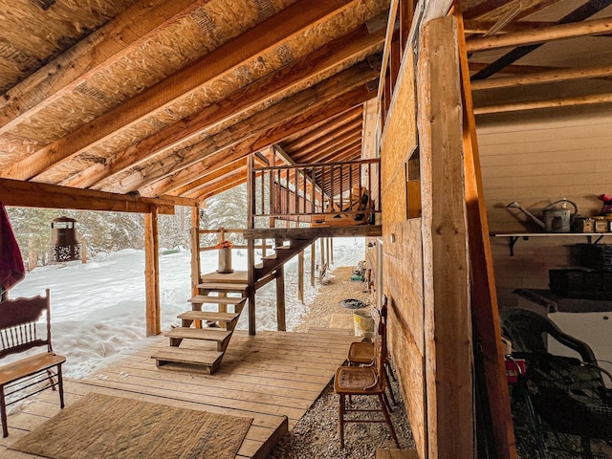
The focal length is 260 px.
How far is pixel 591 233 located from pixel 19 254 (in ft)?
18.4

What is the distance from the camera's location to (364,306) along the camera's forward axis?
862 cm

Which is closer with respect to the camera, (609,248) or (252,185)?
(609,248)

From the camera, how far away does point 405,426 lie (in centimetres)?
245

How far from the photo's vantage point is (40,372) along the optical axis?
9.12ft

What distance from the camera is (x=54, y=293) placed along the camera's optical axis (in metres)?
9.37

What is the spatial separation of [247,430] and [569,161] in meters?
4.48

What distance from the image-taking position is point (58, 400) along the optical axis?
286cm

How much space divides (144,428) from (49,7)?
10.4ft

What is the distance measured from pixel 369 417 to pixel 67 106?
13.4 ft

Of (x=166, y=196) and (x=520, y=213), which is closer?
(x=520, y=213)

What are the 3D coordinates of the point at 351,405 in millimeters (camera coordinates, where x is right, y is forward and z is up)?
(473, 2721, -1836)

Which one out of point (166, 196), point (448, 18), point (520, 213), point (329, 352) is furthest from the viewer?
point (166, 196)

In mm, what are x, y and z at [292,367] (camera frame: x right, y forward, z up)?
(-180, 3402, -1799)

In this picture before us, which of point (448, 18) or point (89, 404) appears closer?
point (448, 18)

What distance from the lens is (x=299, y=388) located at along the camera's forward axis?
2.96 metres

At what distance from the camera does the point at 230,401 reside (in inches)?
108

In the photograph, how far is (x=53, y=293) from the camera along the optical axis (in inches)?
368

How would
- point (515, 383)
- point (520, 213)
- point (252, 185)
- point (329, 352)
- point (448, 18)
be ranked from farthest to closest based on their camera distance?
point (252, 185), point (329, 352), point (520, 213), point (515, 383), point (448, 18)

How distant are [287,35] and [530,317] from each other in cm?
334

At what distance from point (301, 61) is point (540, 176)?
3109mm

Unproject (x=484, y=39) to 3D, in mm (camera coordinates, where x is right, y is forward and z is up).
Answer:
(1409, 2064, 1499)

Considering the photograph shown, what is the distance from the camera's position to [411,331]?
70.7 inches
